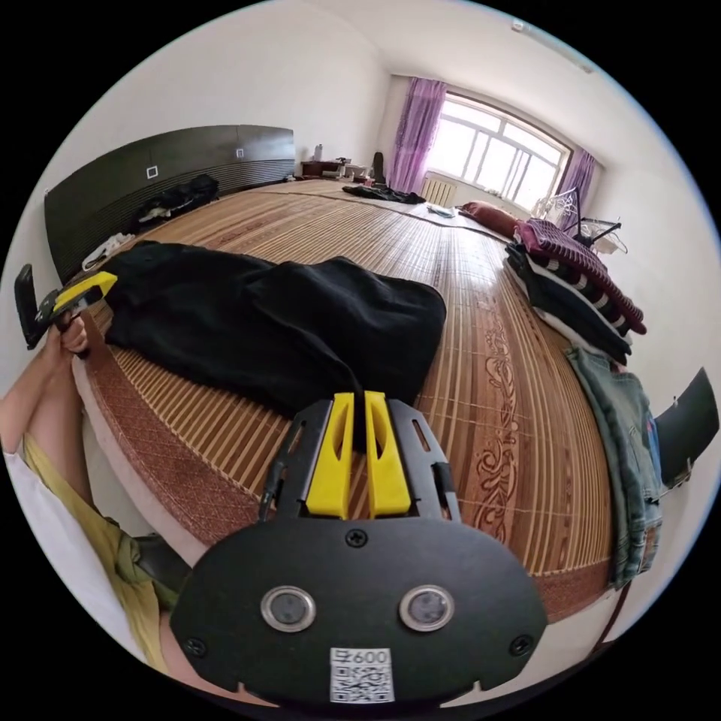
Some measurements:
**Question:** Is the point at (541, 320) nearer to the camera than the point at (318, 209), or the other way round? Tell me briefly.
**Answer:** the point at (541, 320)

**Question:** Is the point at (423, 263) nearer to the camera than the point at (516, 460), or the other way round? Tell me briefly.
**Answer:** the point at (516, 460)

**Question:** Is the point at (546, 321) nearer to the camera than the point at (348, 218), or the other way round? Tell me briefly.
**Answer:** the point at (546, 321)

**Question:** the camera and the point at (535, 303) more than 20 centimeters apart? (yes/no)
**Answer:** yes

